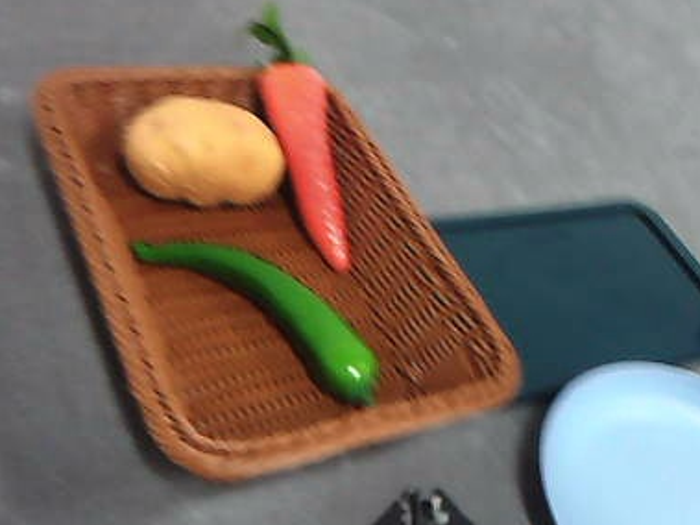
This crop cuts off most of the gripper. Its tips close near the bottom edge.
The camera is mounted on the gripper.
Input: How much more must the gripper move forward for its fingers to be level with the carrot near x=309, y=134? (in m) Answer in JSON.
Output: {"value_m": 0.416}
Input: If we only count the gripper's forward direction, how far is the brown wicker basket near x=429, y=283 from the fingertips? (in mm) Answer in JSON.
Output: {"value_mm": 349}
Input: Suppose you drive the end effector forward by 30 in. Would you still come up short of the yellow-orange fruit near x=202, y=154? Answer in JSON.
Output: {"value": false}
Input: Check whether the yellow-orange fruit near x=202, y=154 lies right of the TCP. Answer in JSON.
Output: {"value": false}
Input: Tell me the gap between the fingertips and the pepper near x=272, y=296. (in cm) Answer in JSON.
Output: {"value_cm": 34.2}
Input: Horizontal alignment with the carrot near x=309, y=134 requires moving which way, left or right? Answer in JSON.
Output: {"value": "left"}
